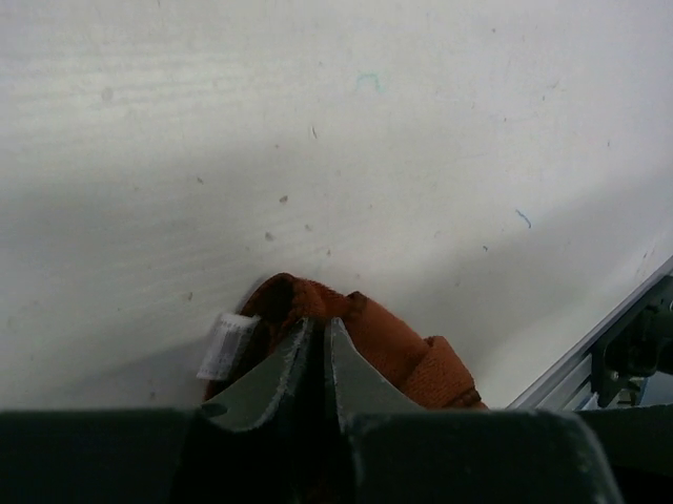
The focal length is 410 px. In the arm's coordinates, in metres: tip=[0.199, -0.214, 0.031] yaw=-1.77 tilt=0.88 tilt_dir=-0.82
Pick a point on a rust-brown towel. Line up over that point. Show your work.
Rust-brown towel: pixel (424, 368)
Spot straight below the gripper: (288, 307)
Offset right in the picture ~ 0.024 m
Offset up in the picture ~ -0.013 m
Picture right, in the arm's axes = (cos(yaw), sin(yaw)) = (cos(-1.77), sin(-1.77)) = (-0.198, -0.980)
Picture up, in the arm's axes = (-sin(yaw), cos(yaw)) = (0.980, -0.198)
Move = offset right * picture right + offset up * picture up = 0.024 * (-0.198, -0.980) + (-0.013) * (0.980, -0.198) = (-0.017, -0.021) m
Target = tip + move = (0.199, -0.214) + (-0.017, -0.021) = (0.182, -0.235) m
Length of the move = sqrt((-0.017)**2 + (-0.021)**2) = 0.027 m
Lined up already (within 0.02 m)? 0.027 >= 0.02, so no
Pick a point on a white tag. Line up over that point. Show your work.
White tag: pixel (232, 330)
Spot straight below the gripper: (288, 307)
Offset right in the picture ~ -0.024 m
Offset up in the picture ~ -0.005 m
Picture right, in the arm's axes = (cos(yaw), sin(yaw)) = (cos(-1.77), sin(-1.77)) = (-0.198, -0.980)
Picture up, in the arm's axes = (-sin(yaw), cos(yaw)) = (0.980, -0.198)
Move = offset right * picture right + offset up * picture up = -0.024 * (-0.198, -0.980) + (-0.005) * (0.980, -0.198) = (0.000, 0.025) m
Target = tip + move = (0.199, -0.214) + (0.000, 0.025) = (0.199, -0.189) m
Length of the move = sqrt(0.000**2 + 0.025**2) = 0.025 m
Lined up already (within 0.02 m)? 0.025 >= 0.02, so no
